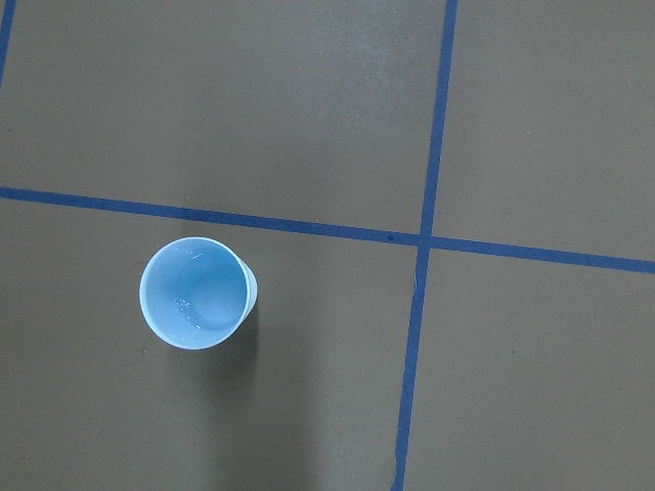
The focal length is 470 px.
Operator: How much distance separates the camera from the spot at <358, 384>? Reply in plain English.
Robot: The spot at <358, 384> sits about 40.3 cm away.
Operator: Find the cup. Give the pixel, then the depth in centimeters. (Use "skip" if it's out of view.)
Robot: <194, 294>, 40.6 cm
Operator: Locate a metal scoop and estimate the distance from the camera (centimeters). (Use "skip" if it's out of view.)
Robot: skip
